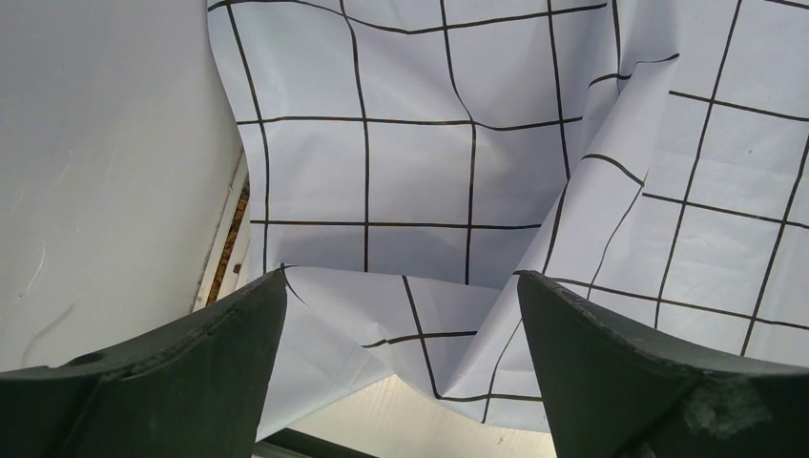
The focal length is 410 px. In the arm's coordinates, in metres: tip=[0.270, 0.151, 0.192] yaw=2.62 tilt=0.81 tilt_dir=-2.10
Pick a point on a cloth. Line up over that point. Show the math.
Cloth: pixel (410, 172)
Going straight down, the gripper lands at: (404, 237)
Offset right in the image: about 0.005 m
Offset up in the image: about 0.052 m
Image right, in the arm's axes = (cos(yaw), sin(yaw)) = (cos(2.62), sin(2.62)) = (-0.867, 0.498)
Image up, in the arm's axes = (-sin(yaw), cos(yaw)) = (-0.498, -0.867)
Move = offset right * image right + offset up * image up = 0.005 * (-0.867, 0.498) + 0.052 * (-0.498, -0.867) = (-0.030, -0.043) m
New position = tip + move = (0.270, 0.151) + (-0.030, -0.043) = (0.240, 0.108) m
Length of the move = sqrt((-0.030)^2 + (-0.043)^2) = 0.052 m
Already lined up (within 0.02 m)? 0.052 >= 0.02, so no
